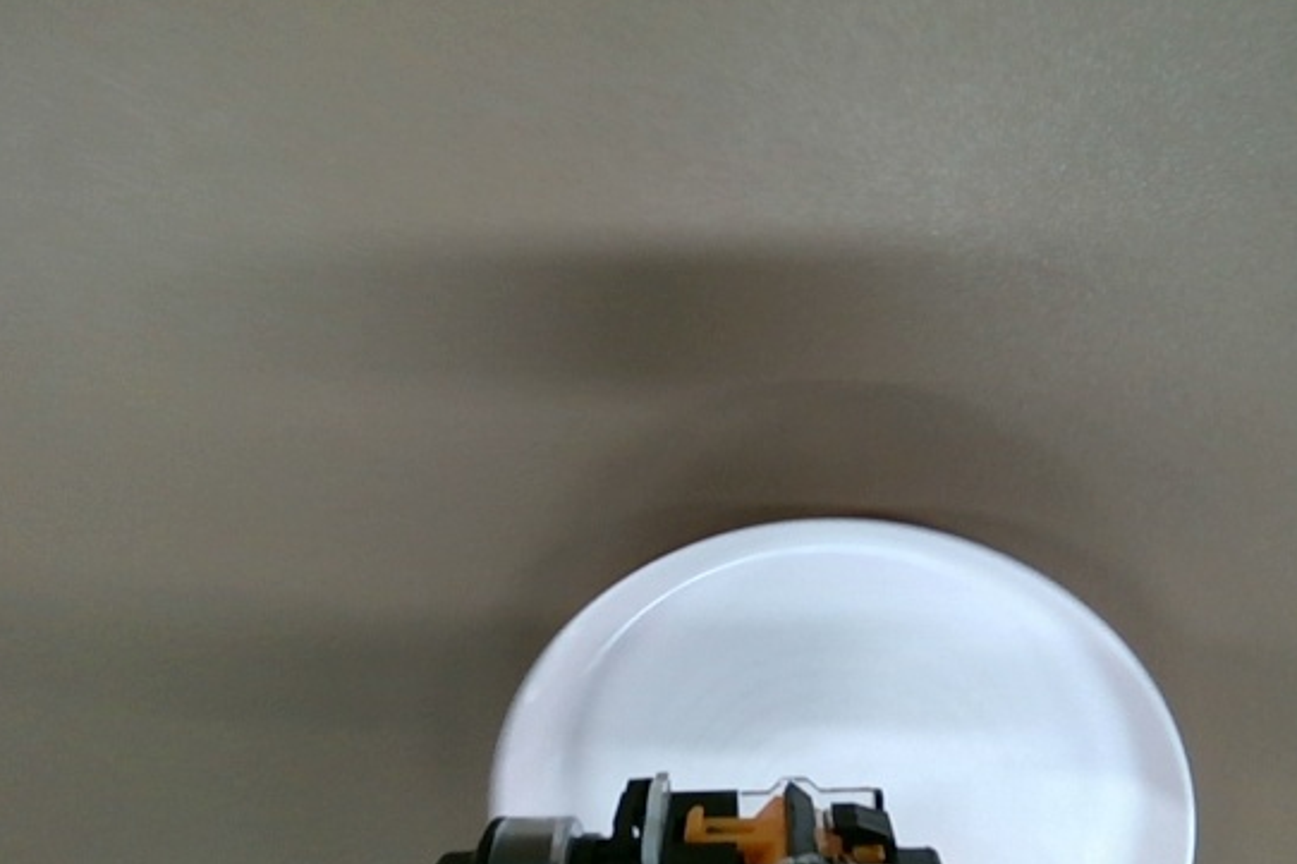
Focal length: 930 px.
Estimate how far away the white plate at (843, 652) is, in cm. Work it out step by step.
Real size ≈ 16.8 cm
Opposite edges: (570, 625), (1193, 827)
Size in pixels = sqrt((1193 - 570)^2 + (827 - 625)^2) = 655 px
Distance = focal length * real size / size in pixels = 930 * 16.8 / 655 = 23.9 cm
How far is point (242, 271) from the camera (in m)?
0.229
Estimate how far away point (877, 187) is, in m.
0.210
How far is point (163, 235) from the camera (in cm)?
22.8
